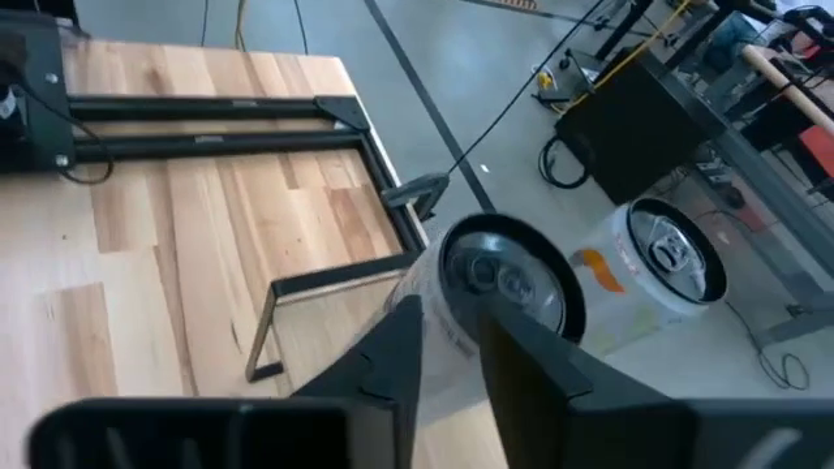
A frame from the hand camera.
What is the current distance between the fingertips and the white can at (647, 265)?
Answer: 0.105 m
